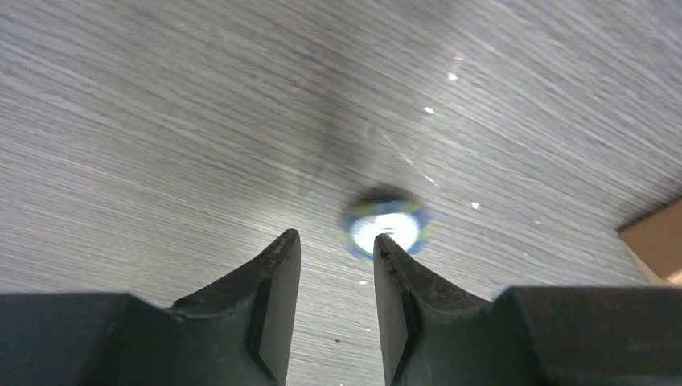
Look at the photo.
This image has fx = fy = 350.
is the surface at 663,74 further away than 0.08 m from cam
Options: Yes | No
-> Yes
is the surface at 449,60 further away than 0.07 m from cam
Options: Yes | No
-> Yes
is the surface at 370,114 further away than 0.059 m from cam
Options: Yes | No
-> Yes
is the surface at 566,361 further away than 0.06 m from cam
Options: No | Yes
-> No
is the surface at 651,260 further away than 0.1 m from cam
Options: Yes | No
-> Yes
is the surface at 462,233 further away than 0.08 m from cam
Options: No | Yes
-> Yes
